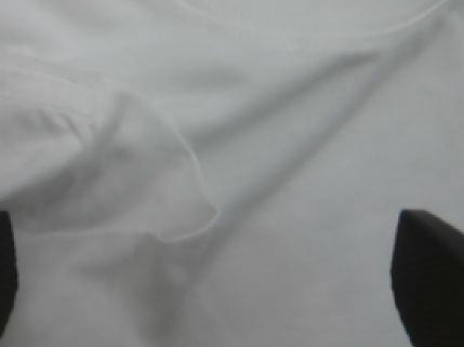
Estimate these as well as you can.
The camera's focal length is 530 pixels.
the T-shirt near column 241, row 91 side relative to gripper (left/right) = right
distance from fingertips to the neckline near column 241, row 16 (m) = 0.079
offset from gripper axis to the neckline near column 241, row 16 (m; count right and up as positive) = (0.011, 0.039)
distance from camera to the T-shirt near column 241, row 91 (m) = 0.171
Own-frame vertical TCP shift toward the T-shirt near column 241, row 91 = up
